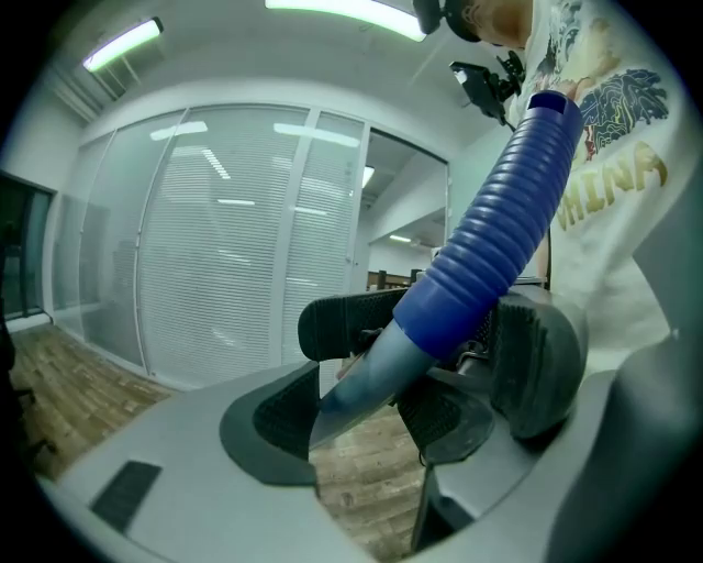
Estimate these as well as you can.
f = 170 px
1. Depth estimate for the spot at (369, 201), please. Tell me briefly.
Roughly 5001 mm.
2. distance camera the spot at (319, 169)
Tell me briefly.
Its depth is about 1083 mm.
3. In this image, which is closer: the spot at (409, 195) or the spot at (231, 150)? Tell me briefly.
The closer one is the spot at (231, 150).
4. Judging by depth only, is the spot at (343, 138) nearer to the viewer than the spot at (410, 167)?
Yes.
5. Depth estimate for the spot at (348, 151), please. Tell me briefly.
Estimated at 1130 mm.
